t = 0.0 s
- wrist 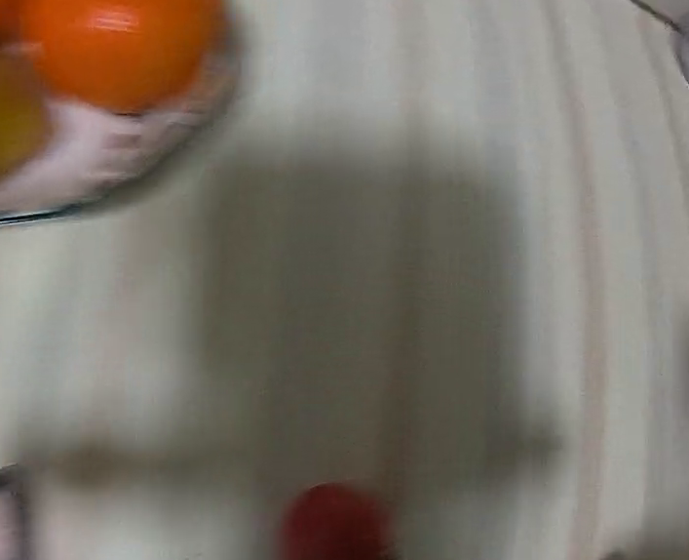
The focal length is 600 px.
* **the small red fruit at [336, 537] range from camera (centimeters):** 15.1
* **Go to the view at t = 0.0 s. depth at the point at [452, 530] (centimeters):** 18.1
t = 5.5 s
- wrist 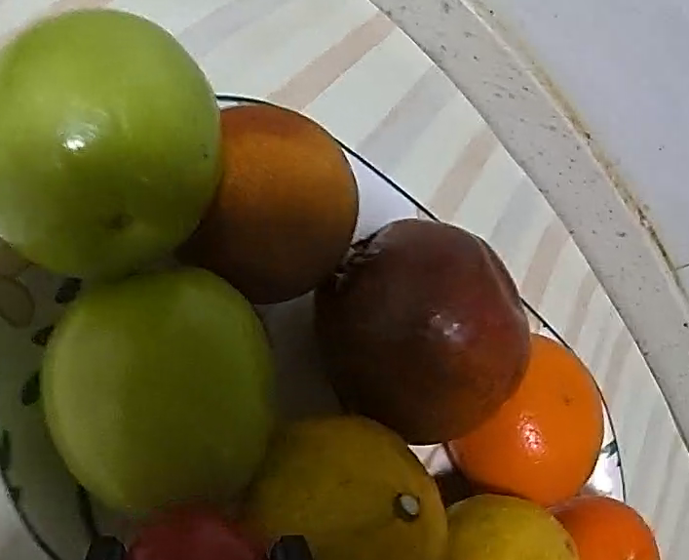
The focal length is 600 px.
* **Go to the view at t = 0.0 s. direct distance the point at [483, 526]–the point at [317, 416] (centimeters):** 6.9
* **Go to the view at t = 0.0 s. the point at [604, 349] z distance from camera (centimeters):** 22.5
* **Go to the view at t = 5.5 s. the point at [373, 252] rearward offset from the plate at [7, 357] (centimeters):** 3.9
